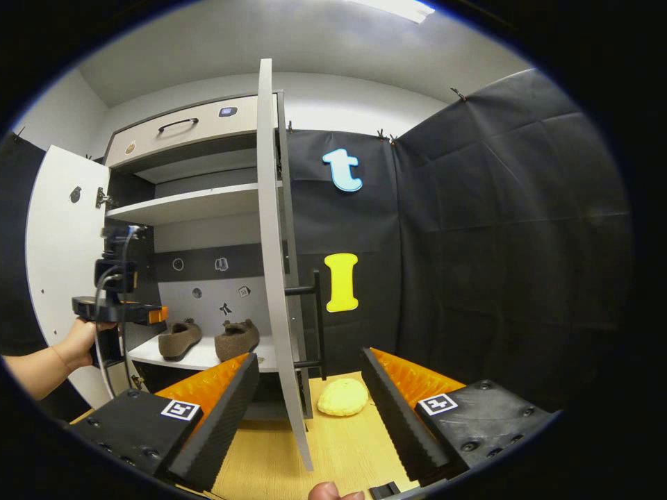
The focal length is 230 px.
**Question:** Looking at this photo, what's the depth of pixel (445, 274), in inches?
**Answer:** 35.7

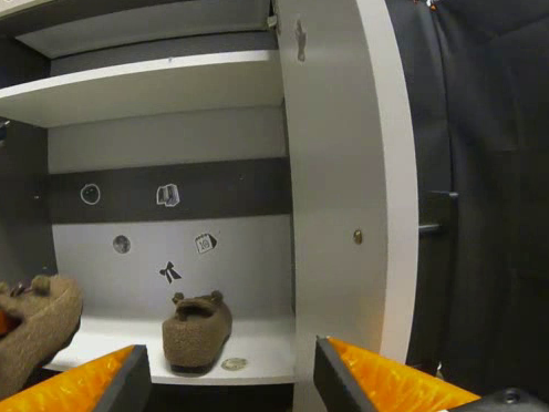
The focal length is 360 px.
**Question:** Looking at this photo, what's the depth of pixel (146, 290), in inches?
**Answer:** 26.7

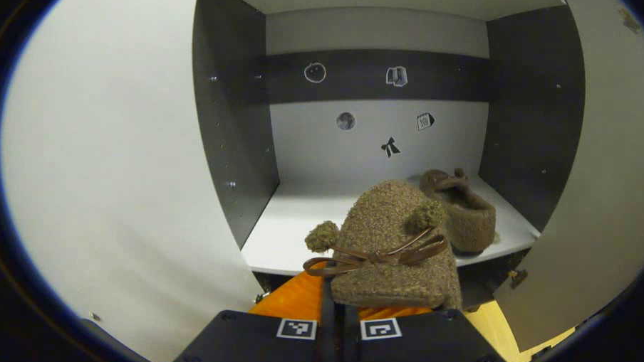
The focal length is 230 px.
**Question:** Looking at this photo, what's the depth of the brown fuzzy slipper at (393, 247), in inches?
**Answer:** 4.6

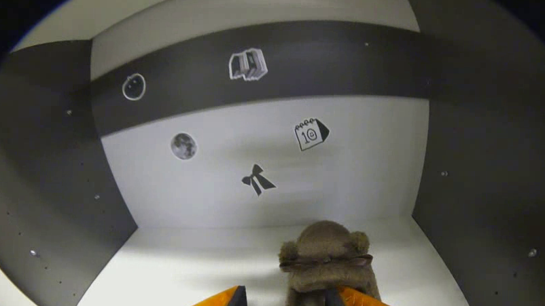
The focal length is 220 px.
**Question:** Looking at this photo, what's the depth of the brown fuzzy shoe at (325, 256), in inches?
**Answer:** 6.0

